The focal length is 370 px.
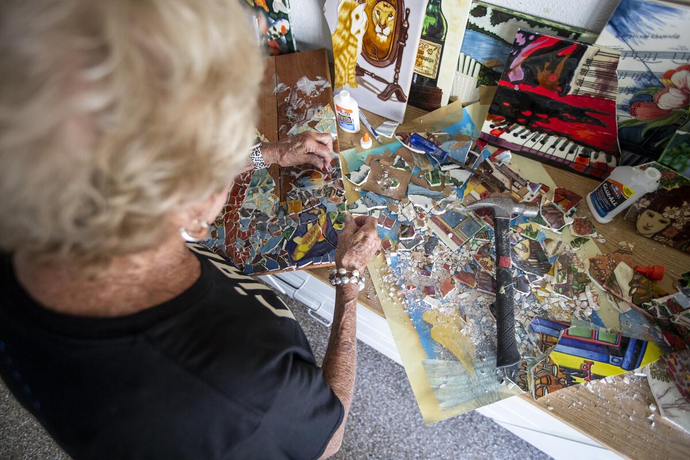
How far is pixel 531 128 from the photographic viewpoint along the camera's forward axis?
1.15m

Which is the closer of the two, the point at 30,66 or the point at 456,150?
the point at 30,66

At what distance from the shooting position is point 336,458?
1.69 metres

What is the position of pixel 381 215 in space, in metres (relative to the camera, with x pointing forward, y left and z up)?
(1.17, -0.11, 0.04)

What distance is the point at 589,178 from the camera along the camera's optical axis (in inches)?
45.8

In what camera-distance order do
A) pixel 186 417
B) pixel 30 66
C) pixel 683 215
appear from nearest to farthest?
pixel 30 66, pixel 186 417, pixel 683 215

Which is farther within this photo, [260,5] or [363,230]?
[260,5]

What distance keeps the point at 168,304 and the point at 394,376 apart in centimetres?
151

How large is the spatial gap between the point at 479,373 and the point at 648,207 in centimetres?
65

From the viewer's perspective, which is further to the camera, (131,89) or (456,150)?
(456,150)

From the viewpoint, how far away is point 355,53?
4.06 feet

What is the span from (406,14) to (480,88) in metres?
0.35

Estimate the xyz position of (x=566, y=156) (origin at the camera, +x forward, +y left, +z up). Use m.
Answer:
(1.15, -0.69, 0.23)

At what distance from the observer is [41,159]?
15.0 inches

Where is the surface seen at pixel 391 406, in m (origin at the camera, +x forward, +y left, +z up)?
(1.78, -0.22, -0.85)

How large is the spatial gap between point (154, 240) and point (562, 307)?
39.7 inches

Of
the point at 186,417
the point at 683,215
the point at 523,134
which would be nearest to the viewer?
the point at 186,417

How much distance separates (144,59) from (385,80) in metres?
0.97

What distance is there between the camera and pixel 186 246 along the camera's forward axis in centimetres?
75

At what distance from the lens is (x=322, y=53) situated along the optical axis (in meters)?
1.41

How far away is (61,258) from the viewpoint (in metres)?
0.49

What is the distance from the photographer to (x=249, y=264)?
1100 millimetres

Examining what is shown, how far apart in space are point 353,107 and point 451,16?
0.37 m
